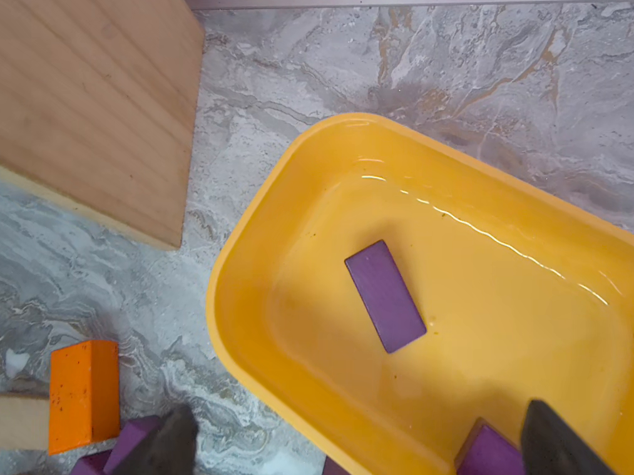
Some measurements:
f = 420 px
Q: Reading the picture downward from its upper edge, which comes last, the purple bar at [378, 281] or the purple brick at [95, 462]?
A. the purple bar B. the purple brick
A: B
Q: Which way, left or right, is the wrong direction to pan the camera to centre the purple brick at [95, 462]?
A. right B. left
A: A
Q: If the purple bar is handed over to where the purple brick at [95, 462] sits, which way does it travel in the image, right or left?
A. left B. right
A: A
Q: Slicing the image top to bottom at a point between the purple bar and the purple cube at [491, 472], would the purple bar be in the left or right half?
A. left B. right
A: A
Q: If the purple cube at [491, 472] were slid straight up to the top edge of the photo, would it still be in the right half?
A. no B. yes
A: B
